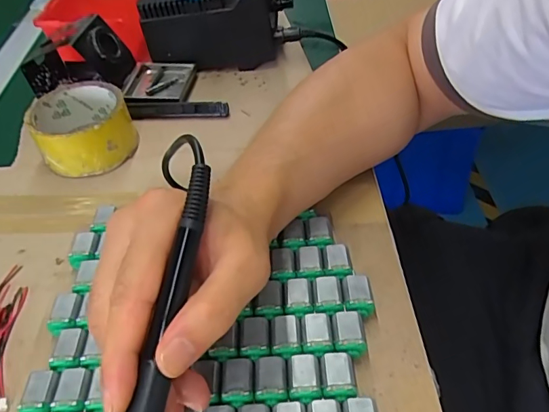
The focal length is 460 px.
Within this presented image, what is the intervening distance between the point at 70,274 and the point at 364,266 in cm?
21.9

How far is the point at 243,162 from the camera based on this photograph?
31.7 centimetres

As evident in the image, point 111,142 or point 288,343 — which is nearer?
point 288,343

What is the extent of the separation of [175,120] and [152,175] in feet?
0.28

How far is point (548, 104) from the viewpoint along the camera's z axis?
325 millimetres

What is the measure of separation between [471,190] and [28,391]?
4.321 feet

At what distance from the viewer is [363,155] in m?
0.36

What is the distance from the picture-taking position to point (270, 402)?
259 millimetres

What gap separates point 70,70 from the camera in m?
0.54

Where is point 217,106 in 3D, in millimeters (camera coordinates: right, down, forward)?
(-58, -101, 466)

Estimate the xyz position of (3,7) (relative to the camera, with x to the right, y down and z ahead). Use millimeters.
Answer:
(-528, -387, 902)

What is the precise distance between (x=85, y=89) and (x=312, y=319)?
1.021 ft

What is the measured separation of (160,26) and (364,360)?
397mm

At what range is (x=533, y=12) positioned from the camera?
279mm

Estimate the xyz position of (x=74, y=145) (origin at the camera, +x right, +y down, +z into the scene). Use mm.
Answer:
(-170, -52, 393)

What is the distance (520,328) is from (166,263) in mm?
341

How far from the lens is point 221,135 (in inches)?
17.59

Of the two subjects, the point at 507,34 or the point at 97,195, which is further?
the point at 97,195

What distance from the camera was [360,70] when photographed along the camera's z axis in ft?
1.24

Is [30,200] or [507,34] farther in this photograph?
[30,200]

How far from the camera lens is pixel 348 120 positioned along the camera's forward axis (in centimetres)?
34.7

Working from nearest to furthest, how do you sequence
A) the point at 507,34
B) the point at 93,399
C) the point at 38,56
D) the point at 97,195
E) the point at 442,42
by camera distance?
the point at 93,399
the point at 507,34
the point at 442,42
the point at 97,195
the point at 38,56

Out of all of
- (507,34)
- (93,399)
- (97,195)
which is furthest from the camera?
(97,195)
